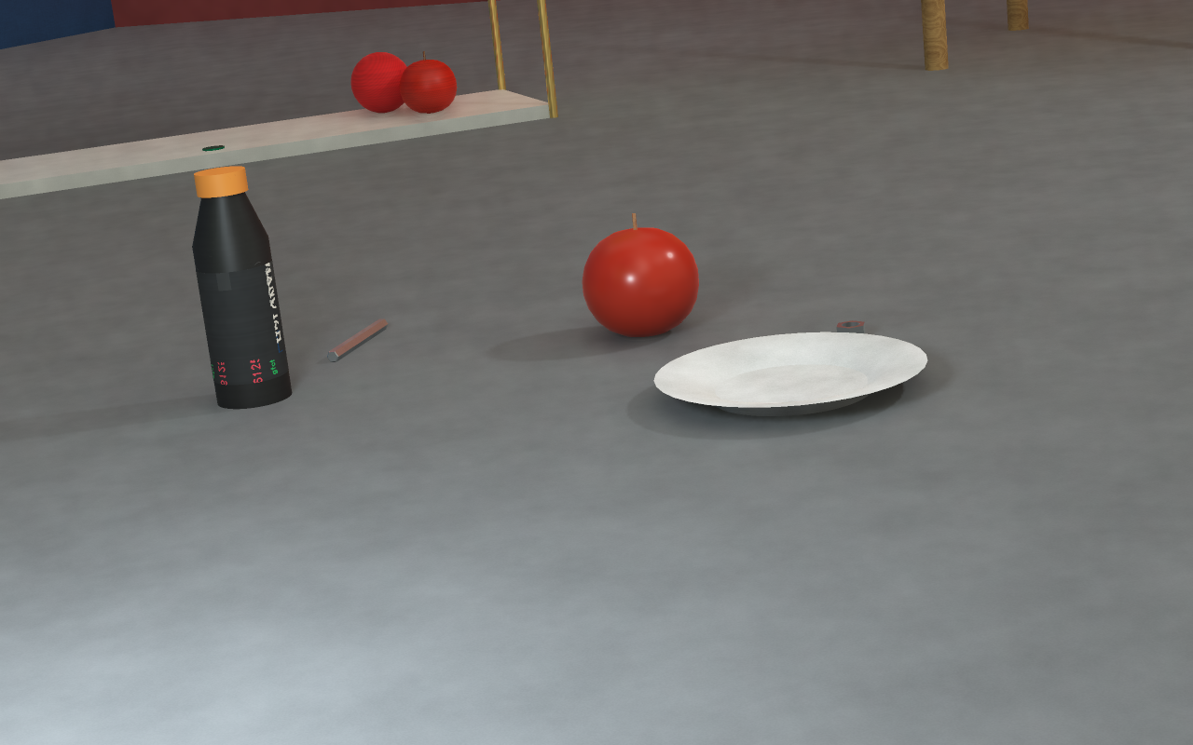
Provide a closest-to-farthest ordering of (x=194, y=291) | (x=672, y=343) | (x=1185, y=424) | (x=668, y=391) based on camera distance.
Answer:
(x=1185, y=424)
(x=668, y=391)
(x=672, y=343)
(x=194, y=291)

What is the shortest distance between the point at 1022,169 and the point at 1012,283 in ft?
1.373

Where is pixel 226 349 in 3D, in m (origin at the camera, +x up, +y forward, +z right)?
(0.013, 1.150, -0.219)

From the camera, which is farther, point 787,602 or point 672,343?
point 672,343

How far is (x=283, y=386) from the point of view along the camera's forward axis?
3.830ft

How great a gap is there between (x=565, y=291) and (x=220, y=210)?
0.315 metres

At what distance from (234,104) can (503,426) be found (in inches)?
72.64

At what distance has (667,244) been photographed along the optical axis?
3.935ft

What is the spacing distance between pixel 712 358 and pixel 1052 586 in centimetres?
37.4

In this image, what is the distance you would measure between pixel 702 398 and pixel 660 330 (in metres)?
0.179

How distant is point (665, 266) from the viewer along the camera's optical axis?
1.190 metres

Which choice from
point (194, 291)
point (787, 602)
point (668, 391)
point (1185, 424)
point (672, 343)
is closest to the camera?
point (787, 602)

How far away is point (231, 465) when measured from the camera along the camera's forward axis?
1.047 m

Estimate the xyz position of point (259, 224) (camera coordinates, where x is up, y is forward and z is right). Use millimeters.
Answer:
(87, 1149, -199)

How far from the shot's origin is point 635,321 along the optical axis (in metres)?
1.197

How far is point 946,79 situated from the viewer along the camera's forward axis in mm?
2255

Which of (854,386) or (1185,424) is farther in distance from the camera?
(854,386)

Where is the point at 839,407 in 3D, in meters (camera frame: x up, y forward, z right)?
(-0.019, 1.031, 0.129)

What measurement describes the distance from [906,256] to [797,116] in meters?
0.745

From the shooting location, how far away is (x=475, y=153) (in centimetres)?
207.9

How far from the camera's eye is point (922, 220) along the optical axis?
4.878ft

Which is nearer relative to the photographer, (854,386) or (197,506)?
(197,506)

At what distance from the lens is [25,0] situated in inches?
178.82
